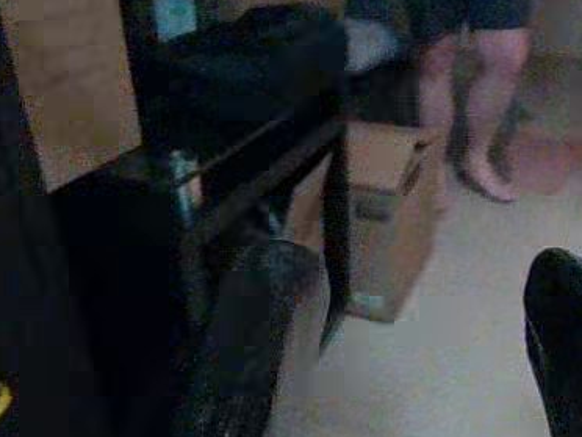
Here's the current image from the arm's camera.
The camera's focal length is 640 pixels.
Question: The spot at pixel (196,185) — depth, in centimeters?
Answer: Approximately 83.5 cm.

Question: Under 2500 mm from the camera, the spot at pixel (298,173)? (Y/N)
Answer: Y

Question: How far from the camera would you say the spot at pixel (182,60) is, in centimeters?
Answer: 90.4 cm from the camera.

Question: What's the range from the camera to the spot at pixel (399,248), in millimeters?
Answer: I'd say 1260 mm.

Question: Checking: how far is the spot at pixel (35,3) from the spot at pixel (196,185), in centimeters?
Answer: About 26.8 cm.

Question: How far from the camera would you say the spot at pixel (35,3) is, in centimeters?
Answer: I'd say 70.3 cm.

